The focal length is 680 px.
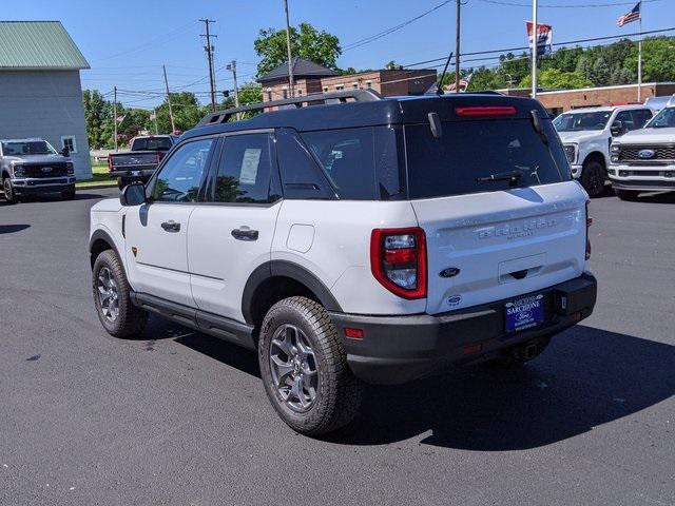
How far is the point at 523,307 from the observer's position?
13.0 ft

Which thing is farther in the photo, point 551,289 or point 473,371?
point 473,371

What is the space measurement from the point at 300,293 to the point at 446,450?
126cm

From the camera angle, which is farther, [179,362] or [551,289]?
[179,362]

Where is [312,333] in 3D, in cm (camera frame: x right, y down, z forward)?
(-14, 46, 388)

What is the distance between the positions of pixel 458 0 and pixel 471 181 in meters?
41.2

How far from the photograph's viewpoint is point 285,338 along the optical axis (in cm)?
418

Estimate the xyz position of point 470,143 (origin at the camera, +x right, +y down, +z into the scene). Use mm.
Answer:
(776, -635, 3963)

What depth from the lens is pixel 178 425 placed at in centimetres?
438

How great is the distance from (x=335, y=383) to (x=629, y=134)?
14125mm

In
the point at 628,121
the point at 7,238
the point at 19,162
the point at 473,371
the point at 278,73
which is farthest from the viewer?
the point at 278,73

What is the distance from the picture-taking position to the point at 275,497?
346 centimetres

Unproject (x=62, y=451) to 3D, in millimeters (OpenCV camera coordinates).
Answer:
(-1632, 1181, 4047)

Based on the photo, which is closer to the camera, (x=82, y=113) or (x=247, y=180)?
(x=247, y=180)

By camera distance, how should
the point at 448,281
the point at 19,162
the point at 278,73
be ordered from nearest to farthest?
the point at 448,281 < the point at 19,162 < the point at 278,73

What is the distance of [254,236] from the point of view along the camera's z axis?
428cm

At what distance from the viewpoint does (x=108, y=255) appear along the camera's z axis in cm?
622

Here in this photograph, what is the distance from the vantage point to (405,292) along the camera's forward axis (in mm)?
3539

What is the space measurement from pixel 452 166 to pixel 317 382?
4.81 feet

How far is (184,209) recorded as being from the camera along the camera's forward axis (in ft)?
16.7

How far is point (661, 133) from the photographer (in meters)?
15.0

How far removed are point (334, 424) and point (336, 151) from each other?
159cm

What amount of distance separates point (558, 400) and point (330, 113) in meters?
2.42
